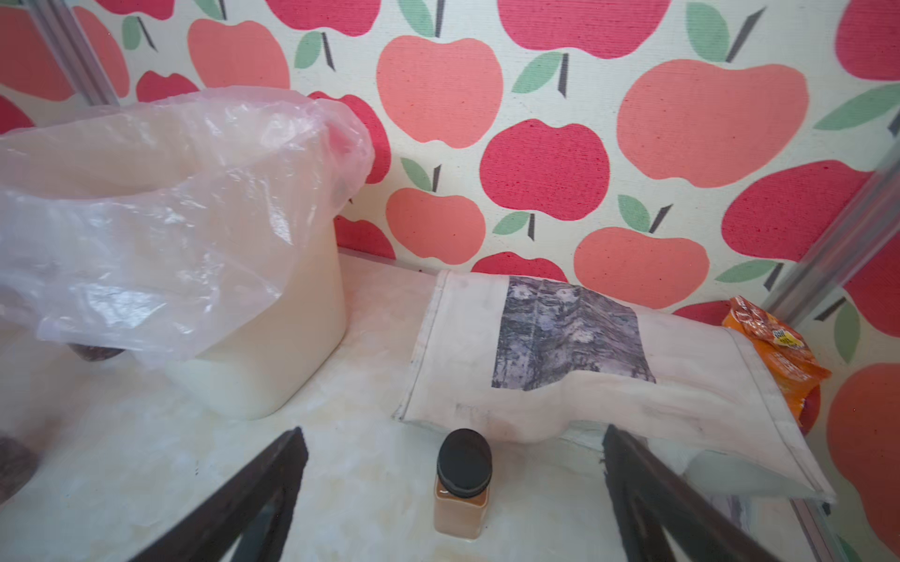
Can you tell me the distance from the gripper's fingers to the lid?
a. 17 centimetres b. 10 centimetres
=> a.
